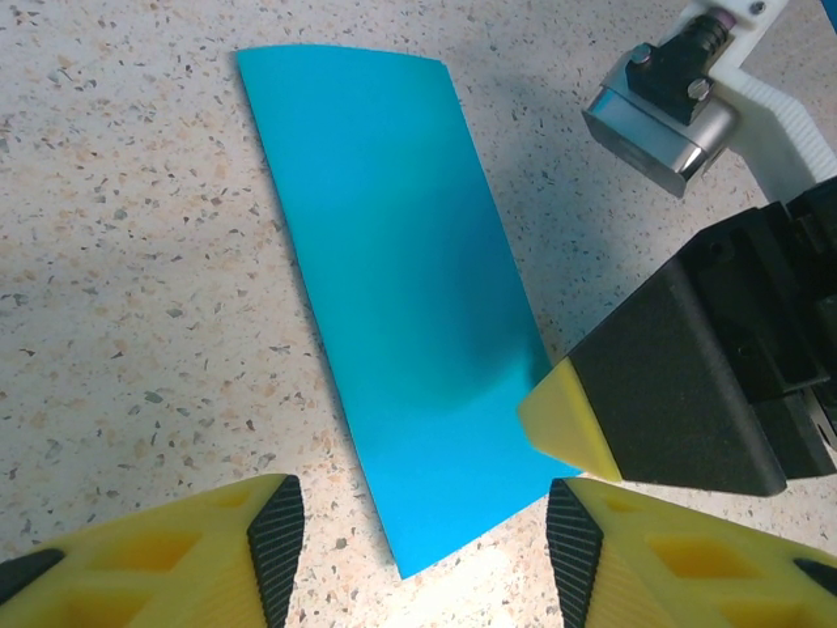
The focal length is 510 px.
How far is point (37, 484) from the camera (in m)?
0.13
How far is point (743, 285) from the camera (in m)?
0.12
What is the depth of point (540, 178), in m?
0.24
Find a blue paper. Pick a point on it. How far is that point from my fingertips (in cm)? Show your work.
Where the fingertips would meet: pixel (425, 500), depth ~ 9.3 cm
Blue paper: pixel (434, 347), depth ~ 19.5 cm
Ahead = object depth - fingertip depth = 19.5 - 9.3 = 10.2 cm
Right of the fingertips ~ 0.5 cm
Down from the fingertips ~ -2.1 cm
Distance = sqrt(ahead**2 + right**2 + down**2) = sqrt(10.2**2 + 0.5**2 + (-2.1)**2) = 10.4 cm
